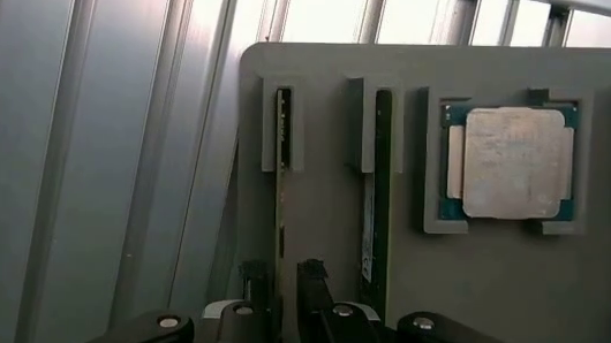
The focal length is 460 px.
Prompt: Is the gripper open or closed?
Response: It is partly open, with a gap between its fingertips.

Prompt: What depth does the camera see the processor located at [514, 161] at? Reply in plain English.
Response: I'd say 17.3 centimeters.

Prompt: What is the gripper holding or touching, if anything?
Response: It seems to be around the left thin circuit board, though contact isn't clear.

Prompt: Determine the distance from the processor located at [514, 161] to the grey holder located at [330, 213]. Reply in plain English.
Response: Close to 7.4 centimeters.

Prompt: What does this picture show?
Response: A wrist or gripper camera looks down at a grey holder with two thin upright circuit boards and a metal-lidded processor, beside a ridged metallic surface, with black gripper fingers at the bottom edge.

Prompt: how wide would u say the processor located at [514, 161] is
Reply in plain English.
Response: Just about 4.9 centimeters.

